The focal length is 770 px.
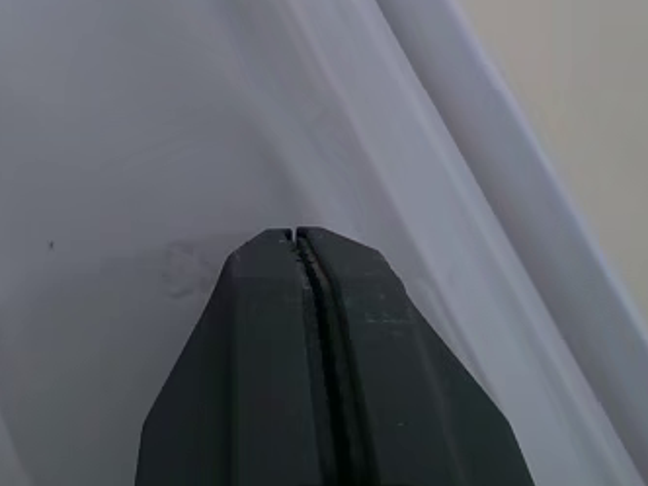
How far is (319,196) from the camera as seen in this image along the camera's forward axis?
11.2 centimetres

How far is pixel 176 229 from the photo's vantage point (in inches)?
3.99

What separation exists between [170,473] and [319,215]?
55 millimetres

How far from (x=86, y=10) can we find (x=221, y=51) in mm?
21

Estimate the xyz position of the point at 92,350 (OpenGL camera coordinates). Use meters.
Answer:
(-0.027, -0.013, -0.089)

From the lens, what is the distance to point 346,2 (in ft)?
0.405

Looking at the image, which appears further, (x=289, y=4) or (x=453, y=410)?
(x=289, y=4)

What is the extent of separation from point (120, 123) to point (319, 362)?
0.167ft

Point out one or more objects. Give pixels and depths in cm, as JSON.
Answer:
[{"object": "white insert", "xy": [49, 69], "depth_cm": 10.1}]

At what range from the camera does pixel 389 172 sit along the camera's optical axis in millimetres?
117

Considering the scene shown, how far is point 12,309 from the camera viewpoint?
86mm

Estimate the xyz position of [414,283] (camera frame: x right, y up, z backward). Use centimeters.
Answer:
(1.2, -0.6, -11.2)

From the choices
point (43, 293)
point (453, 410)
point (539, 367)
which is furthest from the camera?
point (539, 367)

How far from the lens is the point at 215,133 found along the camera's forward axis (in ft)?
0.359

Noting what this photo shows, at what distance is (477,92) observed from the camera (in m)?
0.125

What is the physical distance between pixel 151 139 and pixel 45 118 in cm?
1.5

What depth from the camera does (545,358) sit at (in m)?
0.114
